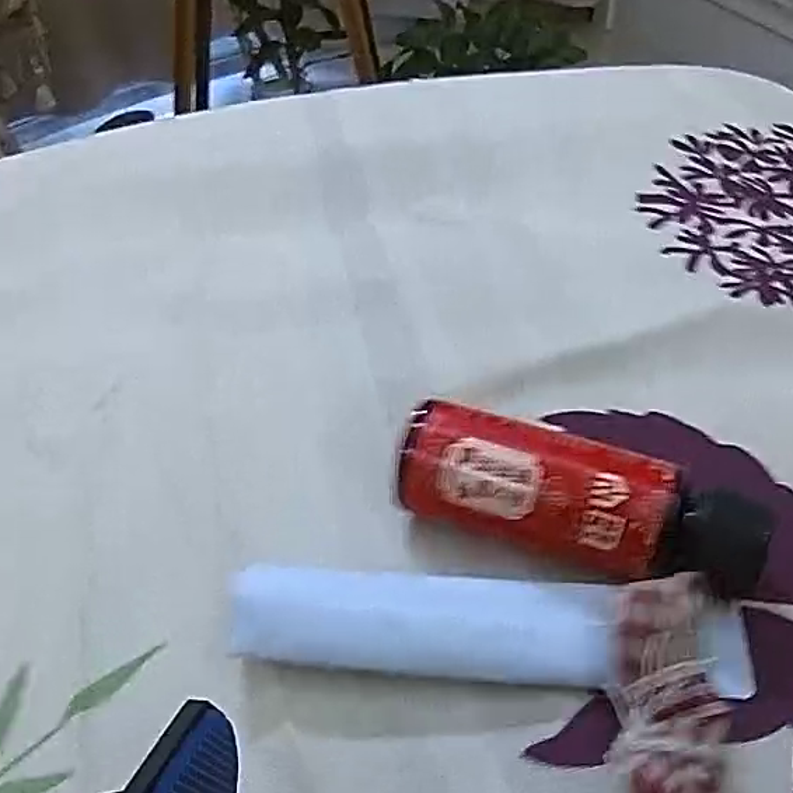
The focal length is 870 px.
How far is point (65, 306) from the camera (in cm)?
21.6
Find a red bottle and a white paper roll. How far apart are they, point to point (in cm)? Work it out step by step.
Red bottle: pixel (575, 499), depth: about 15.6 cm
White paper roll: pixel (505, 632), depth: about 14.9 cm
Difference across the image: about 2.6 cm
Depth difference = 15.6 - 14.9 = 0.7 cm
Distance = sqrt(difference across the image^2 + depth difference^2) = sqrt(2.6^2 + 0.7^2) = 2.7 cm
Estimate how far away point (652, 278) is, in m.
0.227
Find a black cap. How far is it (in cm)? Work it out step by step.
Location: (723, 530)
Edge pixels: (712, 590), (735, 491)
Apparent span = sqrt((735 - 712)^2 + (590 - 491)^2) = 102 px
Real span: about 1.9 cm
Depth = focal length * real span / apparent span = 870 * 1.9 / 102 = 16.2 cm
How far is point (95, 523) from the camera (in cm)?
17.0
